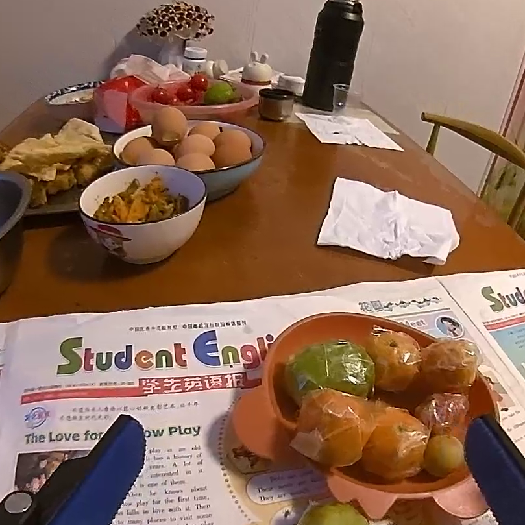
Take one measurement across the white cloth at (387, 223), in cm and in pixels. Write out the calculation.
Actual size ≈ 15.5 cm
Opposite edges: (328, 210), (459, 240)
Size in the image = √((459 - 328)² + (240 - 210)²) = 134 px
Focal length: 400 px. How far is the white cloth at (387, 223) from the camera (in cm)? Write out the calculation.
Distance = focal length × actual size / size in the image = 400 × 15.5 / 134 = 46.3 cm
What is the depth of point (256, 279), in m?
0.34
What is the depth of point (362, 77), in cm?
115.0
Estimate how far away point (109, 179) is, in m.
0.34
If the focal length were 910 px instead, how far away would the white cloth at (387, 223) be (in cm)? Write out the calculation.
Distance = focal length × actual size / size in the image = 910 × 15.5 / 134 = 105.3 cm
